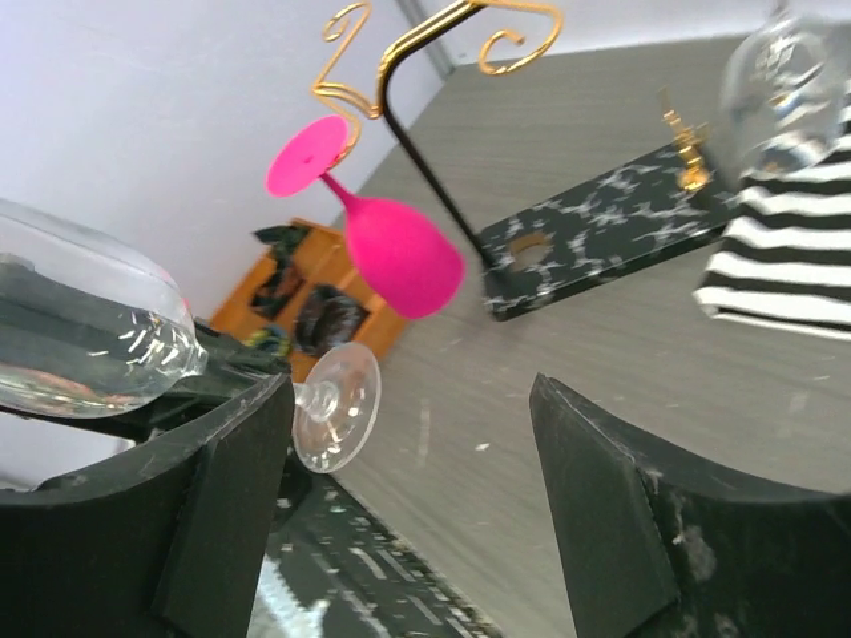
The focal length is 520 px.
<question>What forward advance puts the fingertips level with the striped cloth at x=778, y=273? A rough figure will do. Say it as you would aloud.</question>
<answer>nine inches</answer>
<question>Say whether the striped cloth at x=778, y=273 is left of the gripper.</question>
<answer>no</answer>
